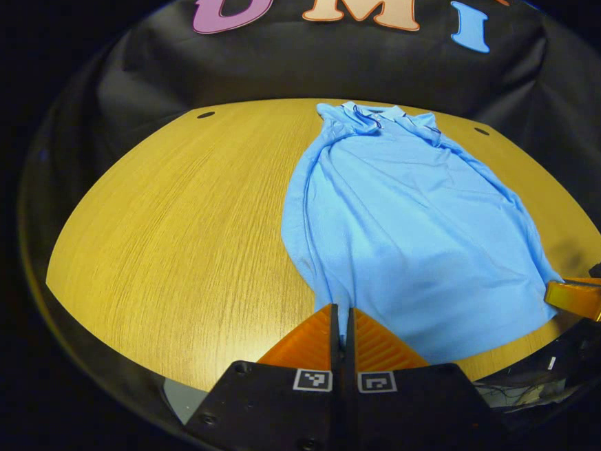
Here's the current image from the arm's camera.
Checking: how far is the blue shirt @ [409, 226] from my camera right now? Answer in centimetres. Format: JSON -> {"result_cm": 19.1}
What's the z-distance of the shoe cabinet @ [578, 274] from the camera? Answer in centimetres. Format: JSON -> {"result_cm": null}
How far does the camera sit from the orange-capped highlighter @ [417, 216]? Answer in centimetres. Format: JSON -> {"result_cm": null}
